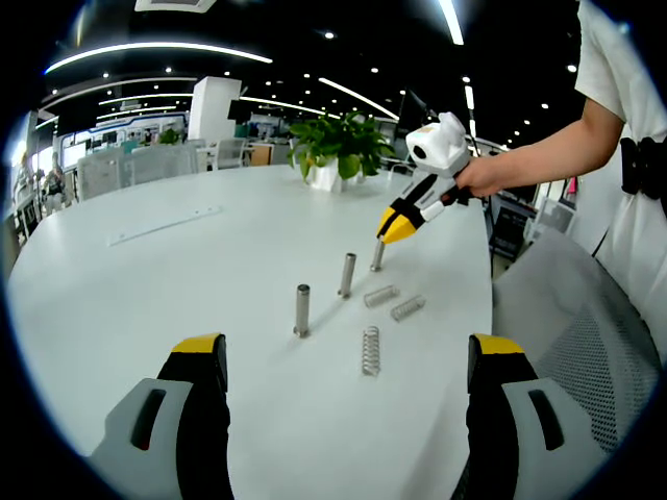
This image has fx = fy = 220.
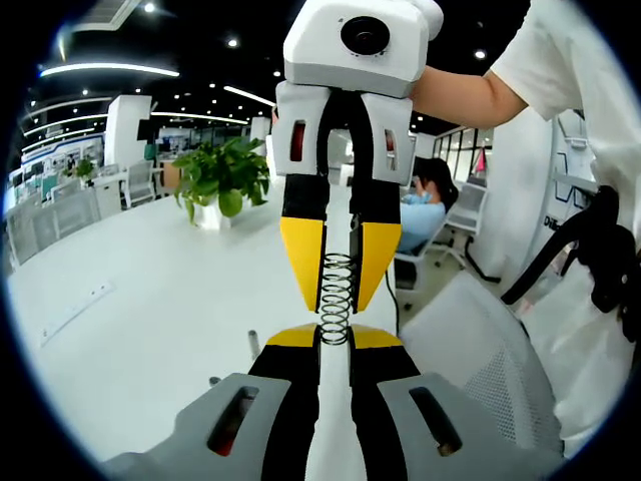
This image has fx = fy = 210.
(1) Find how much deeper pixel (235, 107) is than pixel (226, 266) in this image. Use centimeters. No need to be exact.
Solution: 456 centimeters
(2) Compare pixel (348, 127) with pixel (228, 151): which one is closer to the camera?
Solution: pixel (348, 127)
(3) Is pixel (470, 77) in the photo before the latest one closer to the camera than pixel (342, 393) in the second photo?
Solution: no
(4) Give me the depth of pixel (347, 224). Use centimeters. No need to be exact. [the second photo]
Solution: 84 centimeters
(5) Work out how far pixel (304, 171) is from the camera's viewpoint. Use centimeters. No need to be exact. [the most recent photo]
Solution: 10 centimeters
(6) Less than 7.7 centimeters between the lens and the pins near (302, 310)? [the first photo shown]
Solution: no
